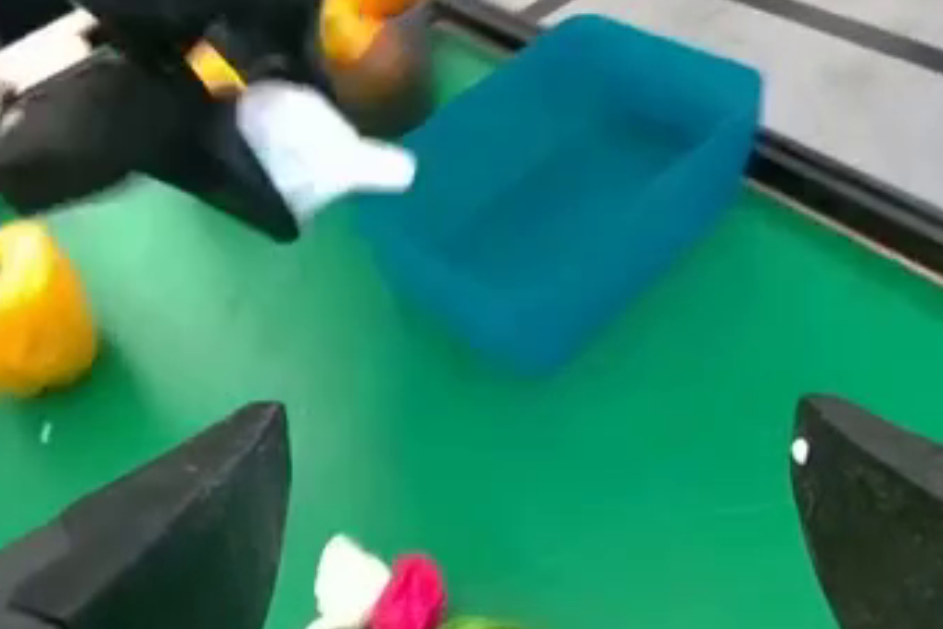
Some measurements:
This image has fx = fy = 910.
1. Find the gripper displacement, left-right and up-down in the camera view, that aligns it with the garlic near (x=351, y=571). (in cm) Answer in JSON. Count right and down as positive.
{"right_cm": -4.7, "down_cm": 16.7}
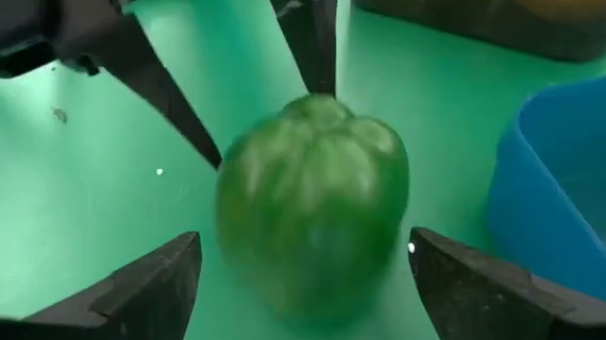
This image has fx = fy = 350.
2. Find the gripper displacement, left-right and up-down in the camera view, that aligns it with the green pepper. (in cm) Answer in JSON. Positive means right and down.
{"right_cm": 0.5, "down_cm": -1.4}
